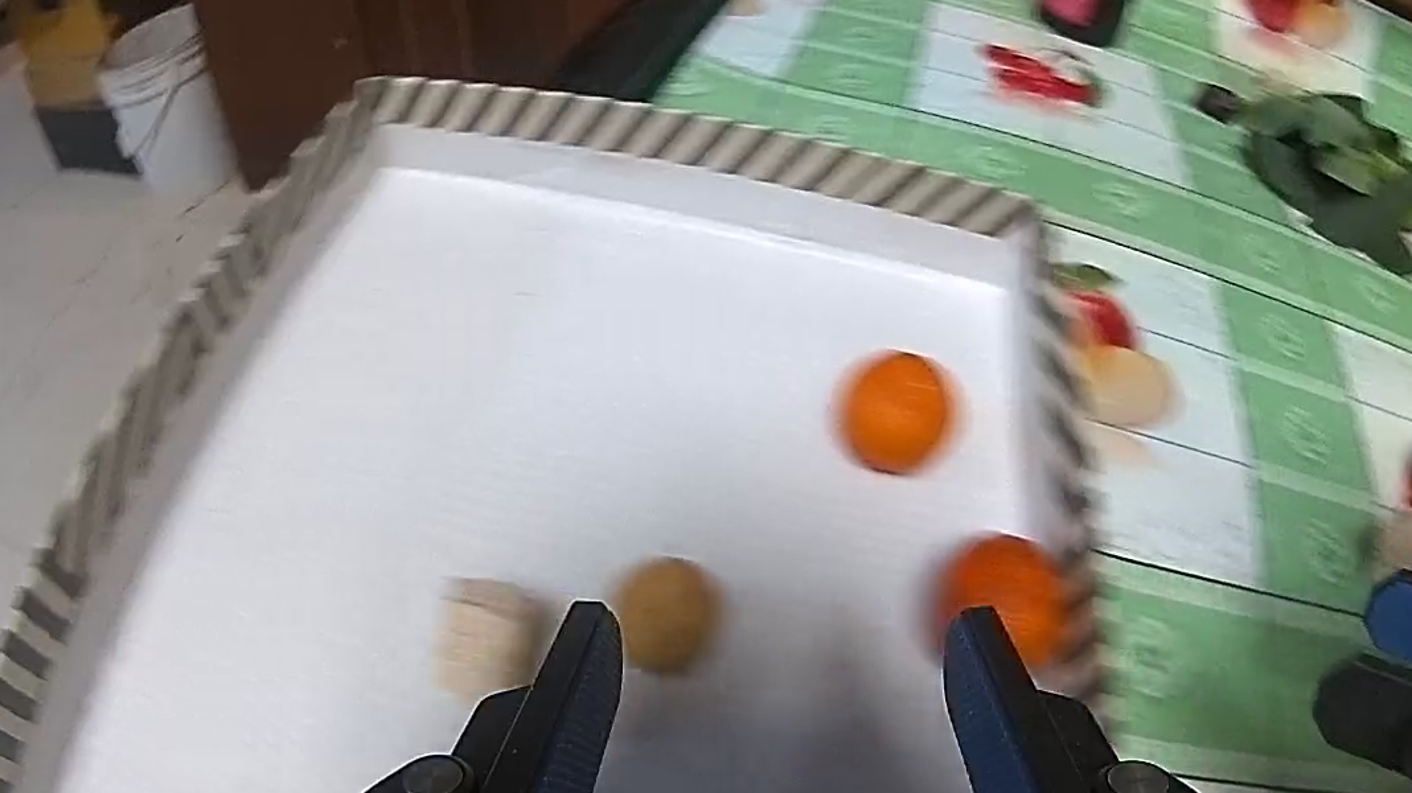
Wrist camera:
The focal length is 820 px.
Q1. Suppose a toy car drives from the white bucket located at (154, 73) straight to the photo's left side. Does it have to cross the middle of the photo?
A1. no

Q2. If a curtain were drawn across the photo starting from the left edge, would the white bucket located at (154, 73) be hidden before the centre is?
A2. yes

